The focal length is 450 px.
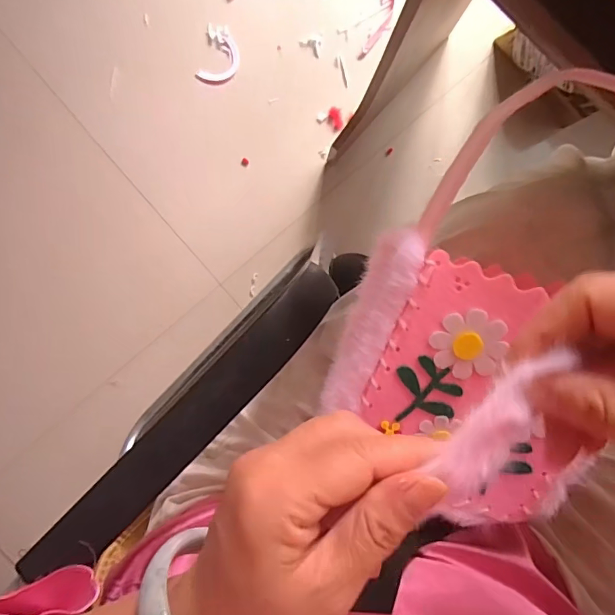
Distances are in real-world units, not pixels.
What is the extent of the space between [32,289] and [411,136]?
3.085 ft

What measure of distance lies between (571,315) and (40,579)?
13.04 inches

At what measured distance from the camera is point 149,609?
175 mm

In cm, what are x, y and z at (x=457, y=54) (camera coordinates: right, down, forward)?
(27.7, -46.5, 83.4)

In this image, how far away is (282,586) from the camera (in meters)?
0.156

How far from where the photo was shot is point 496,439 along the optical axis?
0.166 m

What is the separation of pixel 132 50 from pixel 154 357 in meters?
0.565

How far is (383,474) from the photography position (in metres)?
0.167

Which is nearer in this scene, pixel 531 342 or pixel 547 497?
pixel 531 342

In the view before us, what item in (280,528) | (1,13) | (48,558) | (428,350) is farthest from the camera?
(1,13)

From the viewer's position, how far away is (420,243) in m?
0.235

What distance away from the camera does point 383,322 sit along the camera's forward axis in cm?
24.7

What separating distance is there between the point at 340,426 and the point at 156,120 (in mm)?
810

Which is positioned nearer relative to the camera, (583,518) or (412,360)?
(412,360)

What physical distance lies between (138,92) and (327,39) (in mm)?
357

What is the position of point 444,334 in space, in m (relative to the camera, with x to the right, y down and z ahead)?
(0.075, 0.015, 0.248)

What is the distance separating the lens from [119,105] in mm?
814

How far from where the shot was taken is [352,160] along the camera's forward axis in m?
0.863

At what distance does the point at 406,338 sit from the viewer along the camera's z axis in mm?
250

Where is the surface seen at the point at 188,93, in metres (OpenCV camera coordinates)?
(-0.217, -0.390, 0.827)

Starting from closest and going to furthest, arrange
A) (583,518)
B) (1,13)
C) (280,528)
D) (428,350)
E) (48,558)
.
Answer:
1. (280,528)
2. (428,350)
3. (48,558)
4. (583,518)
5. (1,13)

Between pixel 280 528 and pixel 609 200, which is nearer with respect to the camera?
pixel 280 528

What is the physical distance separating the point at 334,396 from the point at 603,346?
0.147 meters
